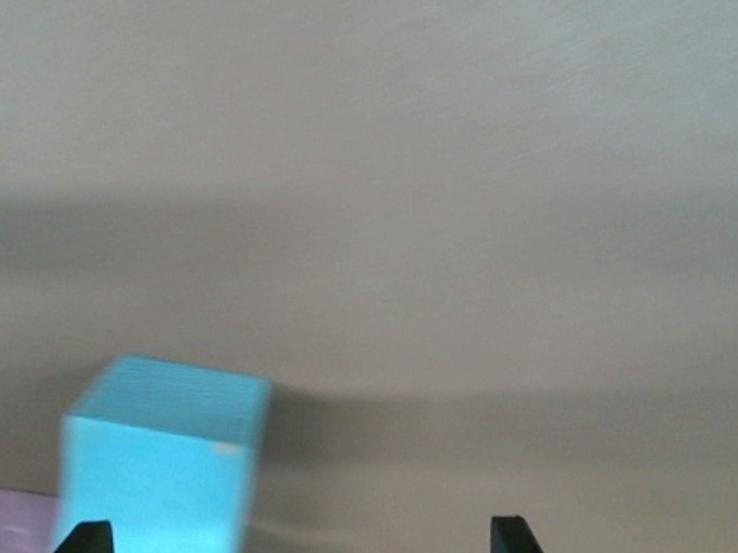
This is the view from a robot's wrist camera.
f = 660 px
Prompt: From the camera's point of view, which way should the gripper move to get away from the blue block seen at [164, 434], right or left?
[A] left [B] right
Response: B

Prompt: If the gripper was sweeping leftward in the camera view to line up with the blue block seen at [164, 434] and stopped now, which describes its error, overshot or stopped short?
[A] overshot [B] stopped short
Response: B

